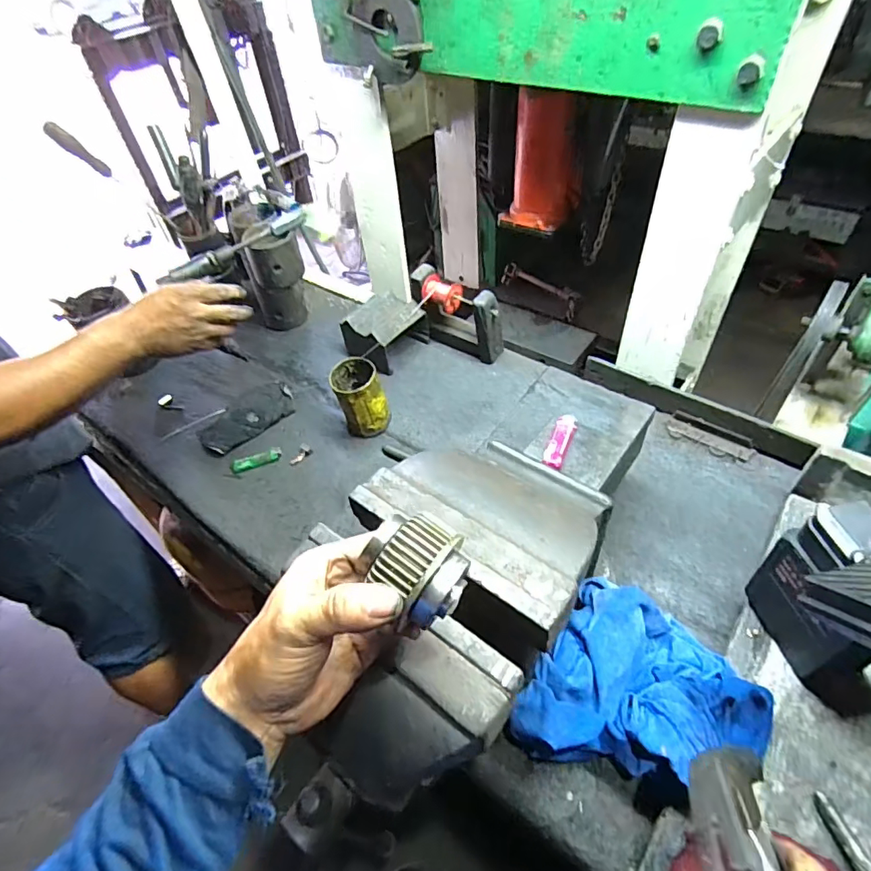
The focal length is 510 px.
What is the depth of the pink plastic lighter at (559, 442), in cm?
60.7
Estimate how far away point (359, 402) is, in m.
0.791
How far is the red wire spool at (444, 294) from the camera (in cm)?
90.4
